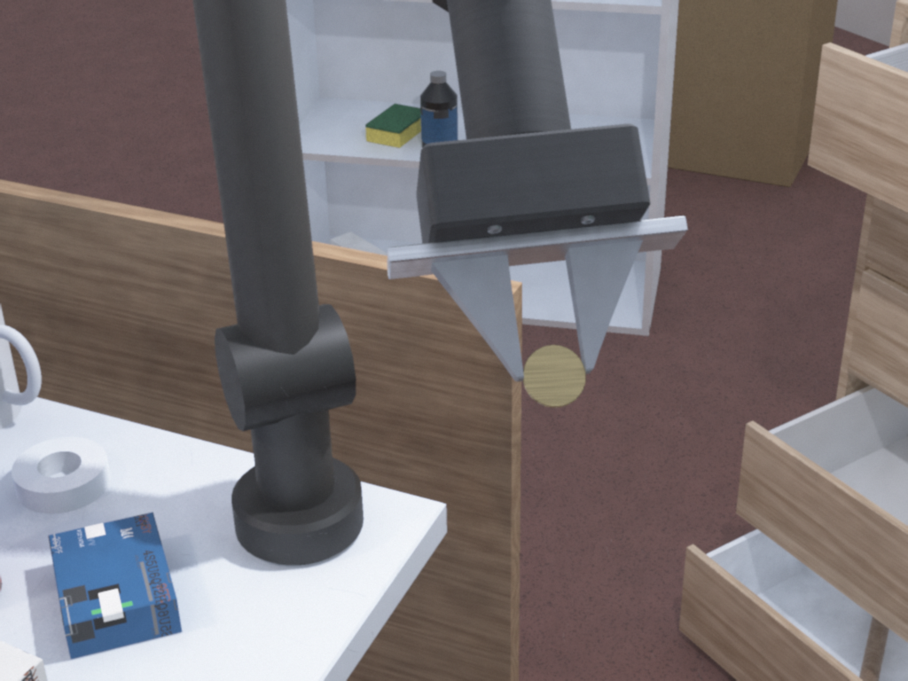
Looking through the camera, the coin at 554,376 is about 516 mm away.
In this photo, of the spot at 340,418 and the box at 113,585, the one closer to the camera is the box at 113,585.
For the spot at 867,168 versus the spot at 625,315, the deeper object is the spot at 625,315.
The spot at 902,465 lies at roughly 1991 mm from the camera.
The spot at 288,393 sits 901 mm from the camera.
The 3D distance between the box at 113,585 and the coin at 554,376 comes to 490 mm.
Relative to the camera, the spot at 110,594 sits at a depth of 902 mm.
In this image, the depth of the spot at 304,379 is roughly 903 mm.
